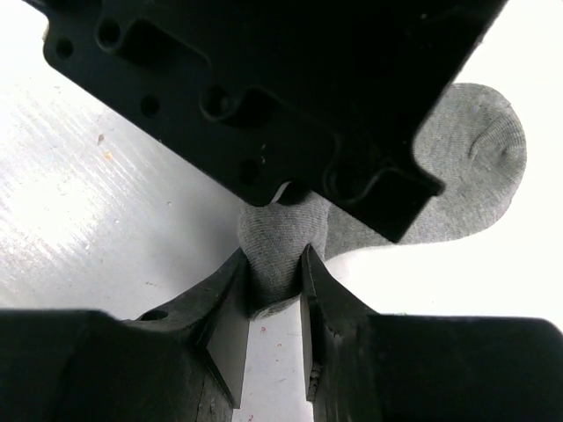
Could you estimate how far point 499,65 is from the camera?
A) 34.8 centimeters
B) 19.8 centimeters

B)

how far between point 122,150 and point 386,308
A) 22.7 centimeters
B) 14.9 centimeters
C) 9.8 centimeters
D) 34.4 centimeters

B)

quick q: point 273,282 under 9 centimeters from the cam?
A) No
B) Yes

A)

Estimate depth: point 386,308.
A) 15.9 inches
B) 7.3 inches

B)

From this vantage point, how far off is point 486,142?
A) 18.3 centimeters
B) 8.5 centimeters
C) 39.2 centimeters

A)

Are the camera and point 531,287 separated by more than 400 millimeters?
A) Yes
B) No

B)

